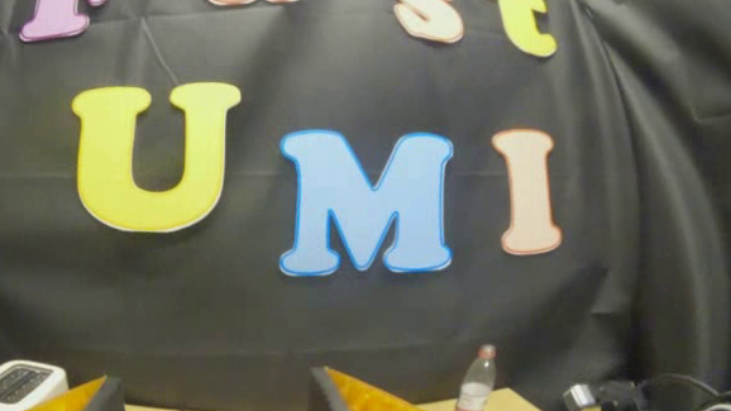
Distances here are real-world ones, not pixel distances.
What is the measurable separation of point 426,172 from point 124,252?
2.174 ft

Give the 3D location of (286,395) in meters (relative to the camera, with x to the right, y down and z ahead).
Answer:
(-0.140, 0.477, 0.798)

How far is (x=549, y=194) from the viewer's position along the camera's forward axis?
0.976 m

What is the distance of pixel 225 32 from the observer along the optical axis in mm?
785

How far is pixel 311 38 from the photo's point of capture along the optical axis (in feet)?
2.751

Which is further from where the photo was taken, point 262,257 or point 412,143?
point 412,143

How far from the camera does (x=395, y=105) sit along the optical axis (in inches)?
34.67

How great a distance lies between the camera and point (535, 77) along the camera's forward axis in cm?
101.5

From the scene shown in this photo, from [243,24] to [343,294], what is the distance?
700mm

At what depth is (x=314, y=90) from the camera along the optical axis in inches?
32.68

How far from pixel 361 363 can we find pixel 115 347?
1.763ft

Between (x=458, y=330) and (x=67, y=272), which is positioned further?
(x=458, y=330)

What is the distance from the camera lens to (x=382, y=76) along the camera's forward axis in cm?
87.8

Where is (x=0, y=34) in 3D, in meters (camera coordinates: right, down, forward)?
(-0.833, -0.507, 0.597)

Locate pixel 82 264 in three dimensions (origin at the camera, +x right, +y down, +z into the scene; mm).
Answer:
(-555, 143, 655)

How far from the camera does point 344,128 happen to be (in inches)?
33.20

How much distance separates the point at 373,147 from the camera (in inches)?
33.83

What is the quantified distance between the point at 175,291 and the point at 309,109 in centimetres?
51.0

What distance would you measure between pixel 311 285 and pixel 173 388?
0.404 metres

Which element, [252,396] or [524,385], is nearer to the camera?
[252,396]

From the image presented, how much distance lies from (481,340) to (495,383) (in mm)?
168
